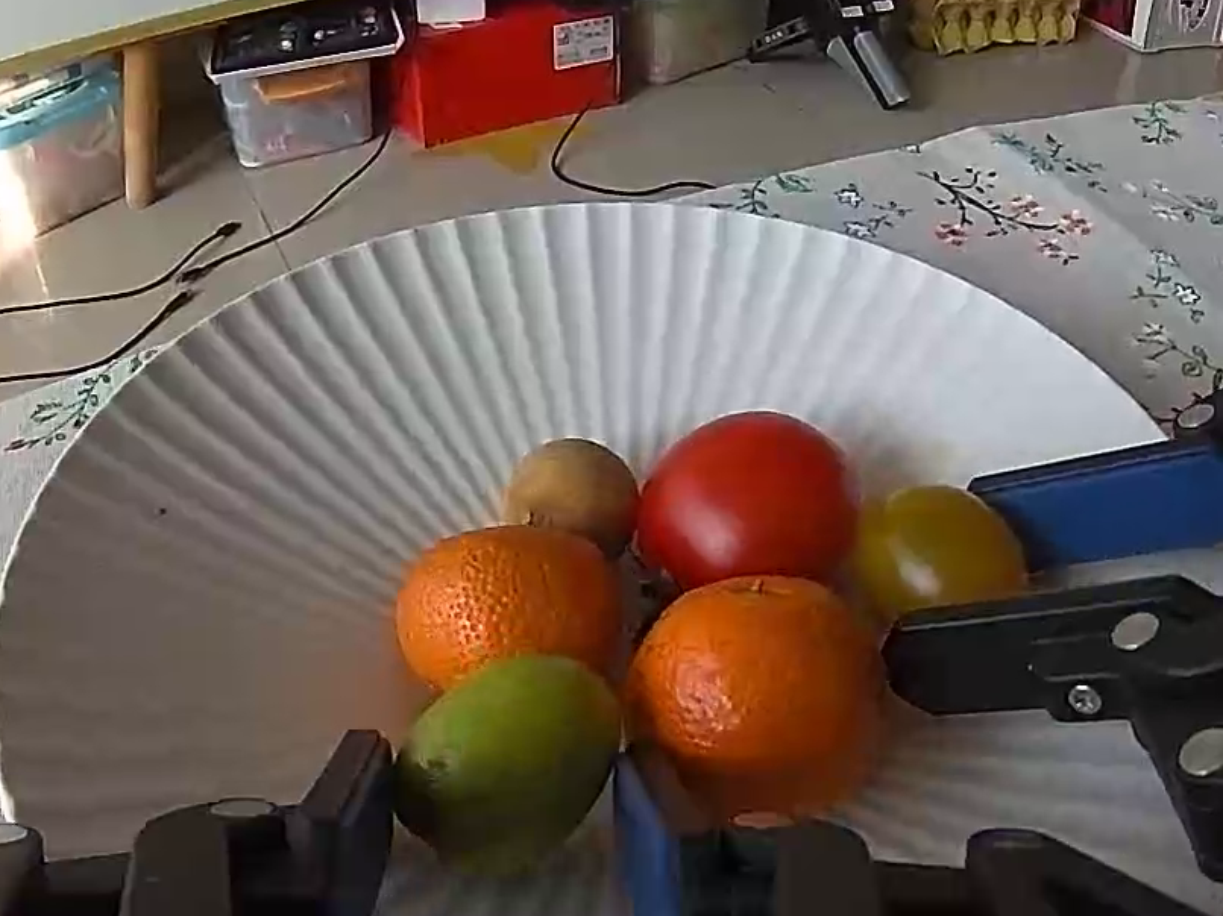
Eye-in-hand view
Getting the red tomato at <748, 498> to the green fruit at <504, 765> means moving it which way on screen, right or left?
Left.

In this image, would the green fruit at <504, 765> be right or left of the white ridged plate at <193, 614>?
Right.

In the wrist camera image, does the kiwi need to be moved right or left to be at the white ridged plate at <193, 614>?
Left.

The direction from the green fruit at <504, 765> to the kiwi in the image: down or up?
Up.

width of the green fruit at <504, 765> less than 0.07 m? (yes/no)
Yes.

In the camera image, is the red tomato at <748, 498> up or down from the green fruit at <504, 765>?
Up.

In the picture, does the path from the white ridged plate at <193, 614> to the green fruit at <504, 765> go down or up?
Down.

